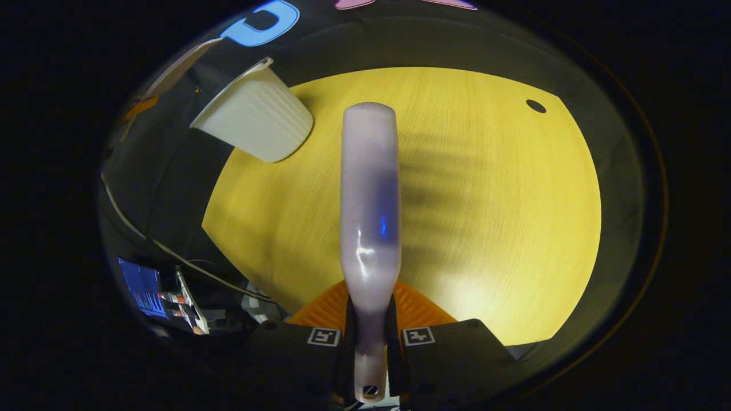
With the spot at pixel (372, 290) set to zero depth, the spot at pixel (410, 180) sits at 11.7 centimetres.
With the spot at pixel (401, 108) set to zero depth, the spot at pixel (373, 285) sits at -15.3 centimetres.
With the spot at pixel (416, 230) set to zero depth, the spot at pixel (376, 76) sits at 9.0 centimetres.
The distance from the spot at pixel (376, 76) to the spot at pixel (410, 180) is 28.3 centimetres.
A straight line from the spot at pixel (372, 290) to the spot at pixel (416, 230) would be 11.6 centimetres long.
